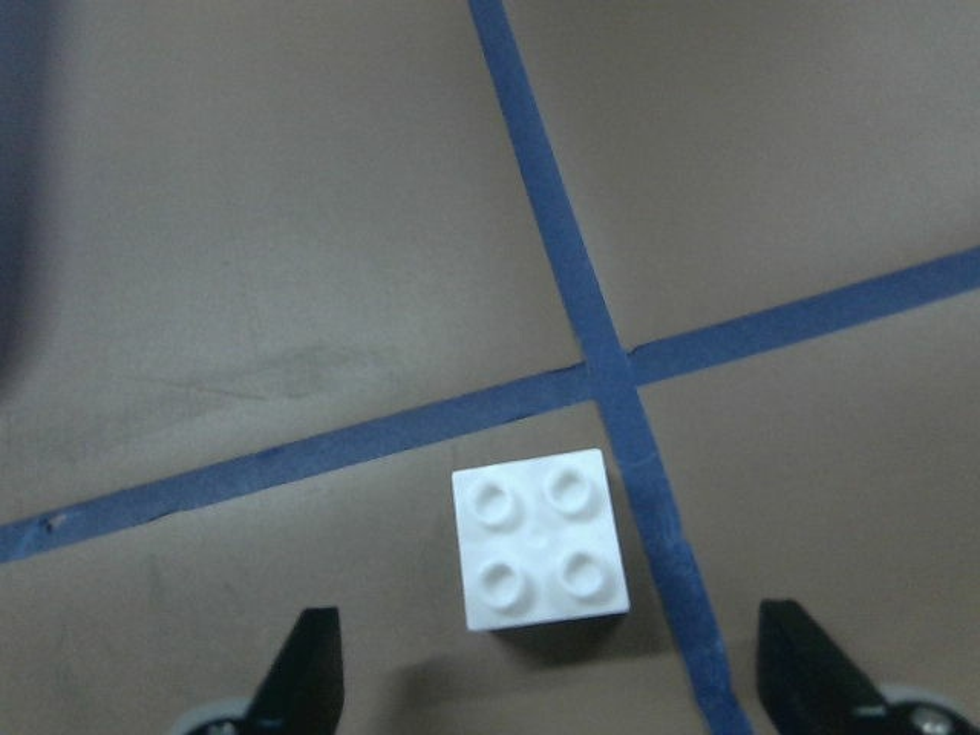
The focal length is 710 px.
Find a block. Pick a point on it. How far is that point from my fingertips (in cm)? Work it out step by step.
Where the fingertips would meet: at (545, 624), depth ≈ 16.0 cm
Block: at (536, 529), depth ≈ 14.2 cm
Forward = object depth − fingertip depth = 14.2 − 16.0 = -1.8 cm
Right of the fingertips ≈ -0.3 cm
Down from the fingertips ≈ -2.5 cm
Total distance = √(forward² + right² + down²) = √((-1.8)² + (-0.3)² + (-2.5)²) = 3.1 cm
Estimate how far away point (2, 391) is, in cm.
19.9
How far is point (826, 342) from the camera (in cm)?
16.6
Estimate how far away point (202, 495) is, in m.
0.18
